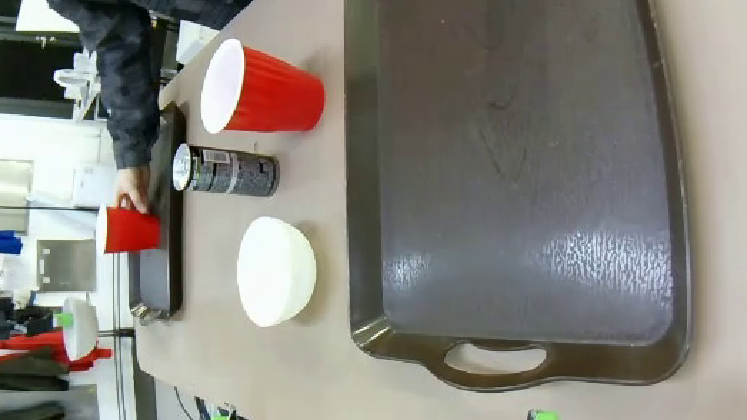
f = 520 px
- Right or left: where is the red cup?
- Left
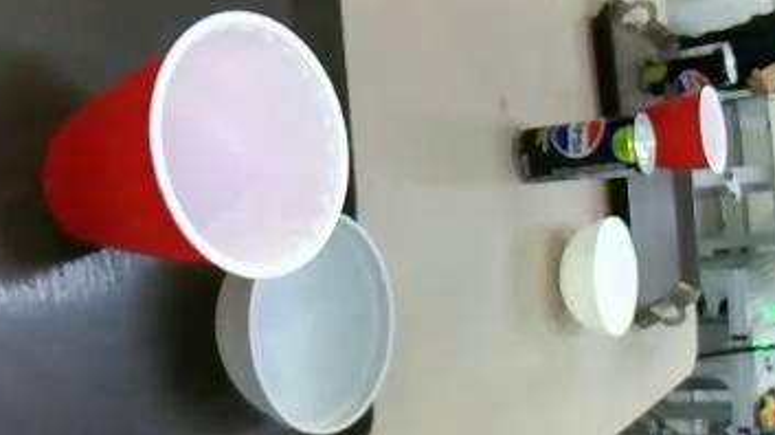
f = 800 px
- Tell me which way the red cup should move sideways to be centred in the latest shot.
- Left
